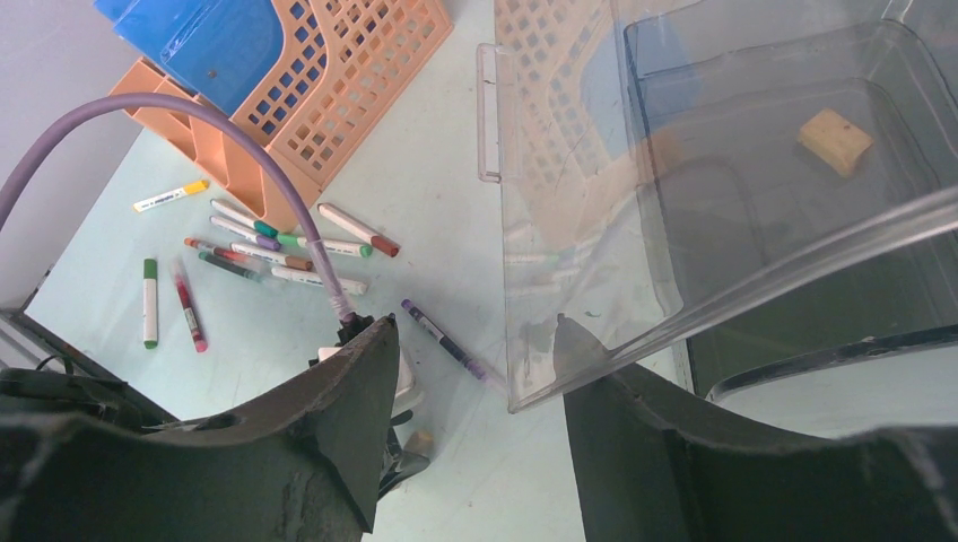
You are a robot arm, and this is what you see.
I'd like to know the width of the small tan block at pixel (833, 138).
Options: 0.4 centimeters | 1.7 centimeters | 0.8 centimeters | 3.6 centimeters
3.6 centimeters
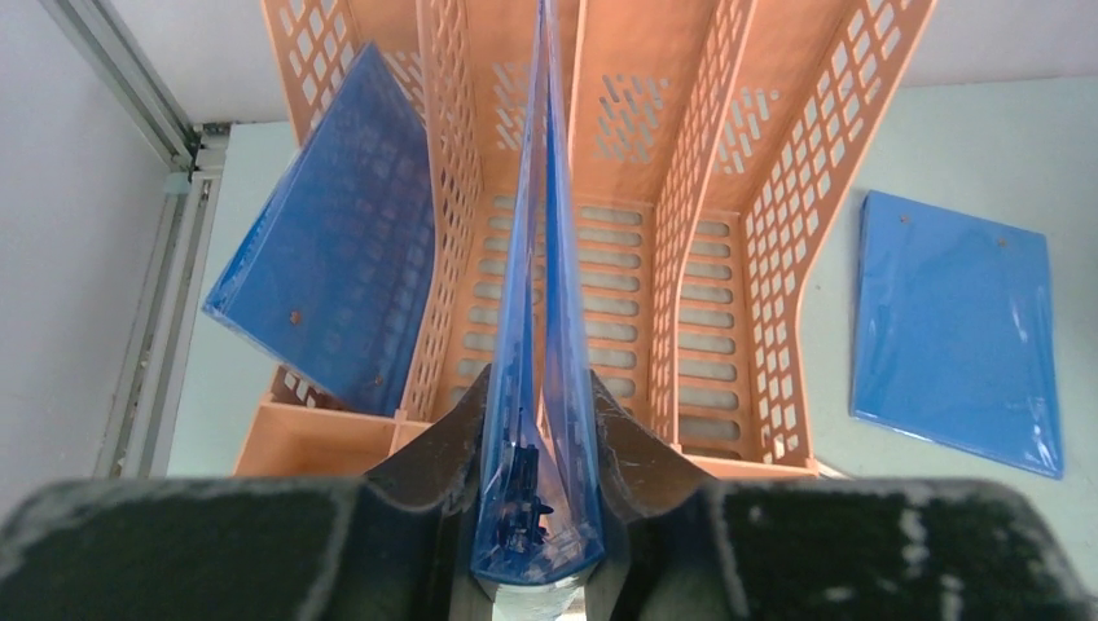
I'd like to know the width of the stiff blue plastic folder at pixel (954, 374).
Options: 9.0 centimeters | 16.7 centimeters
16.7 centimeters
